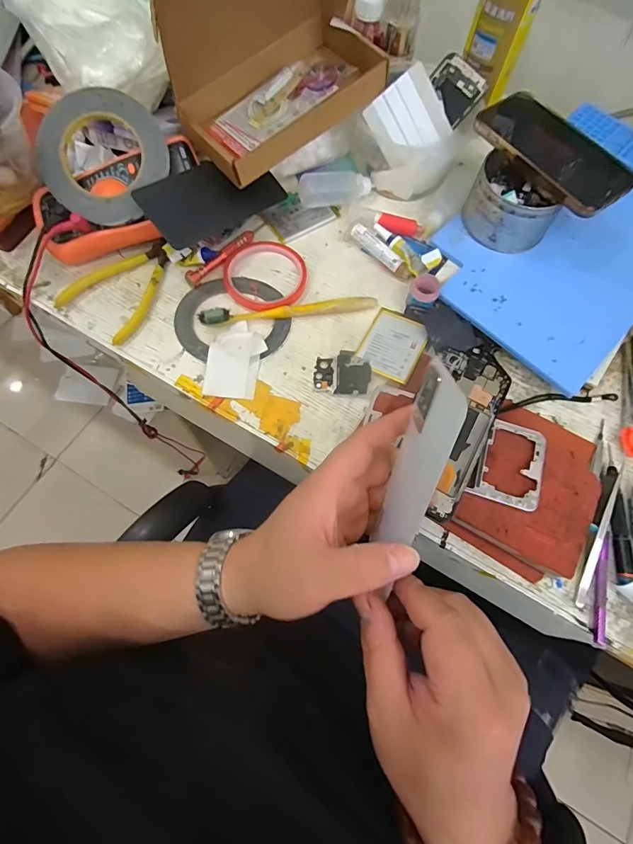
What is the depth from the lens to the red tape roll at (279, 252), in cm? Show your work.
Edges: (222, 276), (308, 276)
Real size parallel to the image plane: about 9.4 cm
Size in the image = 308 - 222 = 86 px
Focal length: about 420 px
Distance from the camera = focal length * real size / size in the image = 420 * 9.4 / 86 = 45.9 cm
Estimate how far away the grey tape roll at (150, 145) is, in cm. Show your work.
Edges: (102, 87), (102, 227)
Real size parallel to the image plane: about 14.1 cm
Size in the image = 227 - 87 = 140 px
Distance from the camera = focal length * real size / size in the image = 420 * 14.1 / 140 = 42.3 cm
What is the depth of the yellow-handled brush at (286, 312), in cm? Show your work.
Edges: (197, 317), (377, 305)
Real size parallel to the image plane: about 18.9 cm
Size in the image = sqrt((377 - 197)^2 + (317 - 305)^2) = 180 px
Distance from the camera = focal length * real size / size in the image = 420 * 18.9 / 180 = 44.1 cm
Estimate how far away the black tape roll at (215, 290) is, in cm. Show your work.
Edges: (174, 320), (291, 320)
Real size parallel to the image plane: about 12.5 cm
Size in the image = 291 - 174 = 117 px
Distance from the camera = focal length * real size / size in the image = 420 * 12.5 / 117 = 44.9 cm
